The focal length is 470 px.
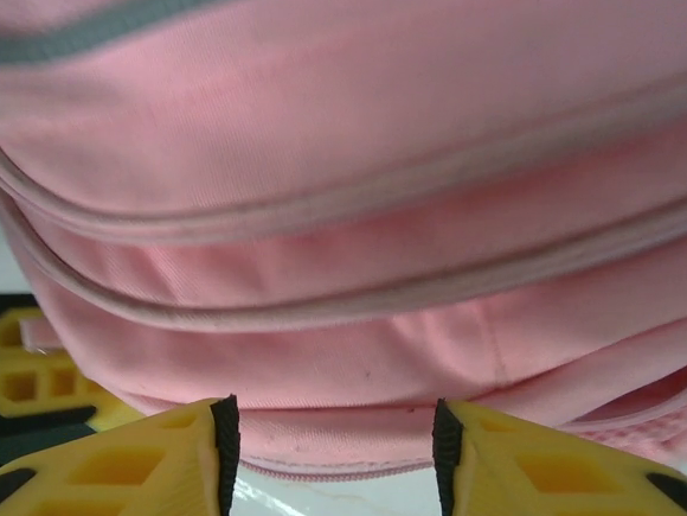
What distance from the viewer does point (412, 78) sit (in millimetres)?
105

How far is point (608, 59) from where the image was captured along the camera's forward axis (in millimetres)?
103

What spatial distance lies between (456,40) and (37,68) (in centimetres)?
10.2

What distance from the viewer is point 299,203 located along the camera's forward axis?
0.113 metres

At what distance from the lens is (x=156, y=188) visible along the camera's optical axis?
117mm

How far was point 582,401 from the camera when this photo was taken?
0.128 m

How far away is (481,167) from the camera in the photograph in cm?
10.8

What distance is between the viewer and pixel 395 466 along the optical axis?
0.439ft

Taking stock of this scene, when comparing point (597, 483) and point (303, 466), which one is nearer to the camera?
point (597, 483)

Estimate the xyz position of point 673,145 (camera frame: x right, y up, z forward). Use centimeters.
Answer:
(7.7, 2.6, 10.9)

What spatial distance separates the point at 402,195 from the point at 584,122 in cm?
4.4

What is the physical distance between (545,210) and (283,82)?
0.070m

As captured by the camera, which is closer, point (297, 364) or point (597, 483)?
point (597, 483)

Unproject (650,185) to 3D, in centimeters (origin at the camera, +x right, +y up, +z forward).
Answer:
(7.3, 1.7, 11.2)

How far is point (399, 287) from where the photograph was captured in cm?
11.9

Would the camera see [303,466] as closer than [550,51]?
No

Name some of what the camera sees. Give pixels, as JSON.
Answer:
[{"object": "grey reflective strip", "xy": [132, 16]}]

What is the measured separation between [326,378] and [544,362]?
0.191ft
